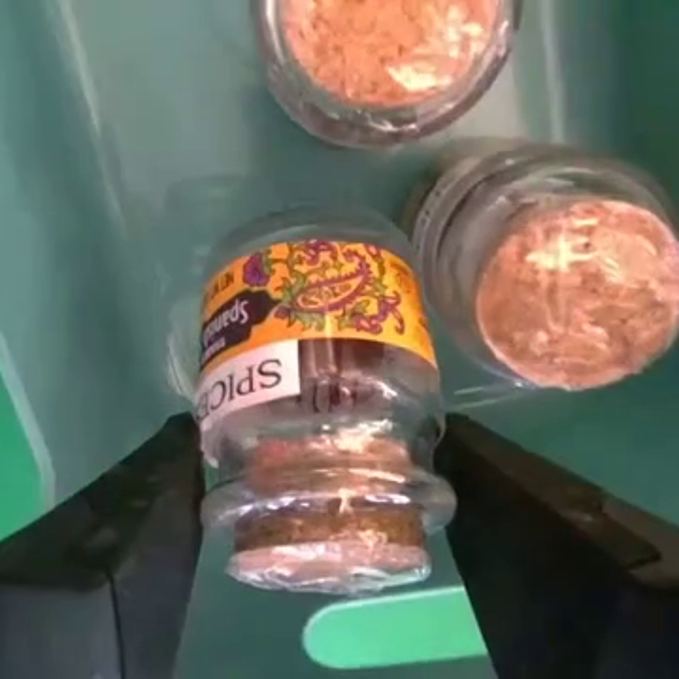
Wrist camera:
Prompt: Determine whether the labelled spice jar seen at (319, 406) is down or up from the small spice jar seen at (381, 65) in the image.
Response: Down

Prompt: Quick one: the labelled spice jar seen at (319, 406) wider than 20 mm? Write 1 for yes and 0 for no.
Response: 1

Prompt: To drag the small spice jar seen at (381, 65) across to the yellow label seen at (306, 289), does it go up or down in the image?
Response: Down

